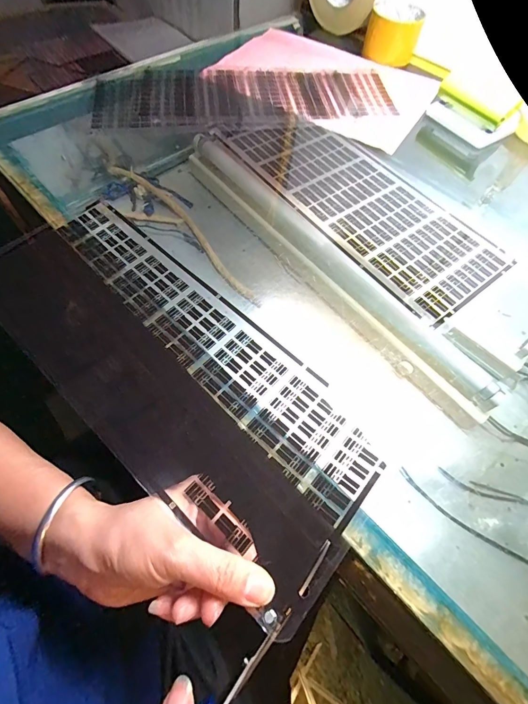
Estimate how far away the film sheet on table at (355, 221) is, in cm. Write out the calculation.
Opposite edges: (224, 129), (445, 321)
Physical size ≈ 33.1 cm
Apparent size = √((445 − 224)² + (321 − 129)²) = 293 px
Focal length ≈ 330 px
Depth = focal length × physical size ÷ apparent size = 330 × 33.1 ÷ 293 = 37.3 cm
